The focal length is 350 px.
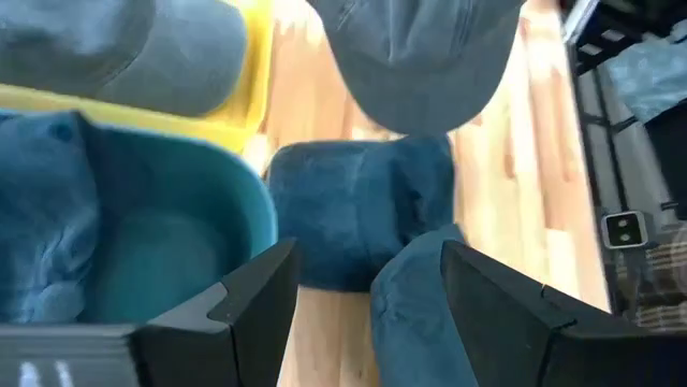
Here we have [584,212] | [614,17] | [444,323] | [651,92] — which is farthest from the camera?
[651,92]

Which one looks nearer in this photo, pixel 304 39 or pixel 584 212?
pixel 304 39

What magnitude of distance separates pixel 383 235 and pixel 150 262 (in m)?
0.186

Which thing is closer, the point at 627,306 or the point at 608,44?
the point at 627,306

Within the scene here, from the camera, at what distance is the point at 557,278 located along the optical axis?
421mm

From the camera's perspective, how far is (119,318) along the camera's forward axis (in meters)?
0.249

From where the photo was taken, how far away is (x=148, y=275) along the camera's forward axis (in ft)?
0.870

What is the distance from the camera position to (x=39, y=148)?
0.494 ft

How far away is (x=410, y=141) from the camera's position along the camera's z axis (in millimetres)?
324

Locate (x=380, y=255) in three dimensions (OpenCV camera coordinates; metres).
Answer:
(0.030, 0.050, 0.297)

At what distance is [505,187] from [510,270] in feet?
1.264

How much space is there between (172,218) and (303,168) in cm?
11.4

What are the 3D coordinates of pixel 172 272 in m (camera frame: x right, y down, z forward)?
(-0.136, 0.059, 0.272)

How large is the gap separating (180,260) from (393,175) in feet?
0.620

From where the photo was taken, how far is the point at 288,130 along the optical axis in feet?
1.135

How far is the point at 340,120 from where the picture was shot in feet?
1.220

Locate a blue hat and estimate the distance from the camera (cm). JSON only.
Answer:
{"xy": [43, 216], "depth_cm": 15.0}

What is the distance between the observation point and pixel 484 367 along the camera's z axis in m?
0.081
